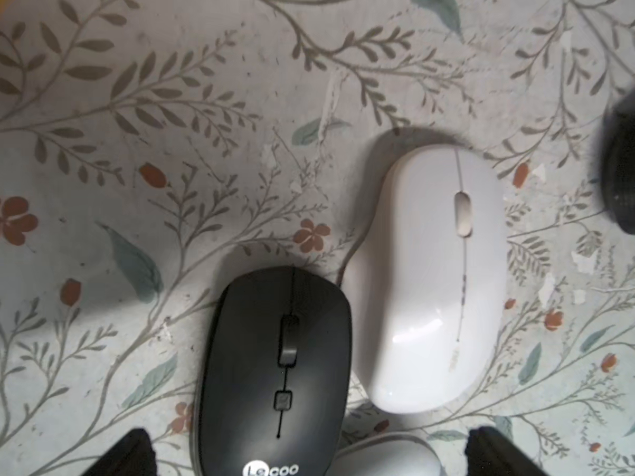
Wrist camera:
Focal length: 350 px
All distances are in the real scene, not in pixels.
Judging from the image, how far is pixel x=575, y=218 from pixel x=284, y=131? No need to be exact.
Pixel x=575, y=218 and pixel x=284, y=131 sit about 0.15 meters from each other.
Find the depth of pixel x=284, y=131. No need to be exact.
The distance between the lens and pixel x=284, y=131 is 0.13 meters.
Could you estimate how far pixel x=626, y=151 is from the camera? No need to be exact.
The distance between the lens and pixel x=626, y=151 is 0.16 meters.
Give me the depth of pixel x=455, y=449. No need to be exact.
The camera sees pixel x=455, y=449 at a depth of 0.19 meters.
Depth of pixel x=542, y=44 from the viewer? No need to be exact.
Judging by eye, pixel x=542, y=44 is 0.15 meters from the camera.
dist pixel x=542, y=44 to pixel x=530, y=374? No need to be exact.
The distance separating pixel x=542, y=44 and pixel x=530, y=374 is roughly 0.15 meters.
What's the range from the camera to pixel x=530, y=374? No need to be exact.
In this image, the depth of pixel x=530, y=374 is roughly 0.20 meters.
